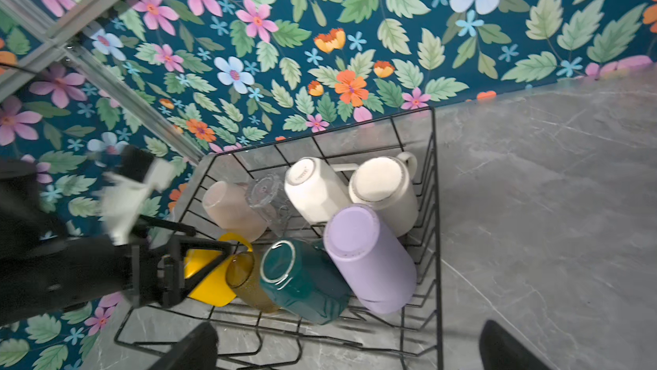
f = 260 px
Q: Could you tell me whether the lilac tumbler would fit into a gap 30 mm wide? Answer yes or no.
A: No.
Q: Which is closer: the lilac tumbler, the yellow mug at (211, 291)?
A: lilac tumbler
